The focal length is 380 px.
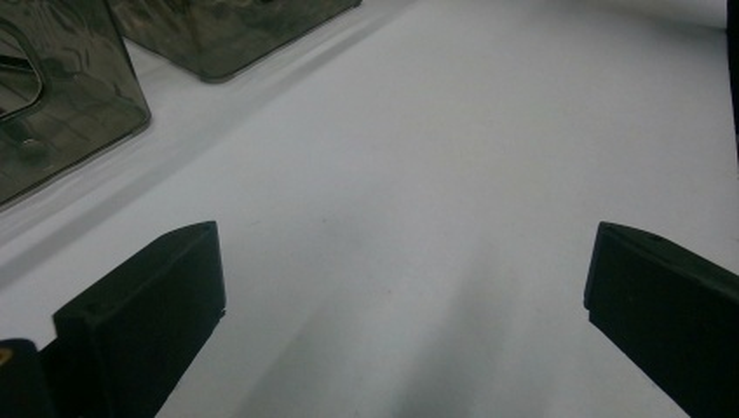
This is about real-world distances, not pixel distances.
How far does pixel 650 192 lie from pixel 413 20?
193mm

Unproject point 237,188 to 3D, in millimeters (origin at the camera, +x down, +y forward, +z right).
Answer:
(-8, 161, -55)

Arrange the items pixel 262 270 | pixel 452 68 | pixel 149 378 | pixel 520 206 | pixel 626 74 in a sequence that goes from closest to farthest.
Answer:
1. pixel 149 378
2. pixel 262 270
3. pixel 520 206
4. pixel 452 68
5. pixel 626 74

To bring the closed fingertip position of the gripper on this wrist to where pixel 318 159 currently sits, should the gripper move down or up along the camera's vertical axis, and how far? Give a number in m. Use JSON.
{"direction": "up", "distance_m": 0.029}

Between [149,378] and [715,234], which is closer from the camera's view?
[149,378]

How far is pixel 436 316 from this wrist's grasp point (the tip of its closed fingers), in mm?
42

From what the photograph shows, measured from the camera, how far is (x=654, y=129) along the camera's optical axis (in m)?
0.23

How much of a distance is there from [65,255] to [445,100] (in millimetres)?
193

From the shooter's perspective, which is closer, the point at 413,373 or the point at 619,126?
the point at 413,373

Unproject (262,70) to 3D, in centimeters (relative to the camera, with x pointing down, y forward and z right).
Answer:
(-7.9, 21.6, -6.1)

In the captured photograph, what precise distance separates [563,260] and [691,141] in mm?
143

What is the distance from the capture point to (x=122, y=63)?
0.502 feet

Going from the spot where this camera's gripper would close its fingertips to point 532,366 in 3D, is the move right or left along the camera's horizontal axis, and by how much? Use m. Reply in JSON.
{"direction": "right", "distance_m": 0.045}

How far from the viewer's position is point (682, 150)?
0.22 metres

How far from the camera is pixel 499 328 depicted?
0.443 ft

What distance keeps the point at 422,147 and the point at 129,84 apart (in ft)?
0.44

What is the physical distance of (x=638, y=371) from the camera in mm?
131

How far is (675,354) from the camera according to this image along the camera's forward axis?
65 mm

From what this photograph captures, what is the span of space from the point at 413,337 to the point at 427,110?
0.13 metres

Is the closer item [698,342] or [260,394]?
[698,342]

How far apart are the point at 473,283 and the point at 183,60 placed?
0.18m

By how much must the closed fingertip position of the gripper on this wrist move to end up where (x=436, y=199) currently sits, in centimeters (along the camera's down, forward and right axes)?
(-1.0, 5.8, 2.0)

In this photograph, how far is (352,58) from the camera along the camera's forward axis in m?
0.23

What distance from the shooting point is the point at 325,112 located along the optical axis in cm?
19.9

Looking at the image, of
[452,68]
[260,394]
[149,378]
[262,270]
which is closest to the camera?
[149,378]

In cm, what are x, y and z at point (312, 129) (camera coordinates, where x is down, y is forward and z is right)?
(-3.9, 18.9, -2.8)

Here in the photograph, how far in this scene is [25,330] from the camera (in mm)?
113
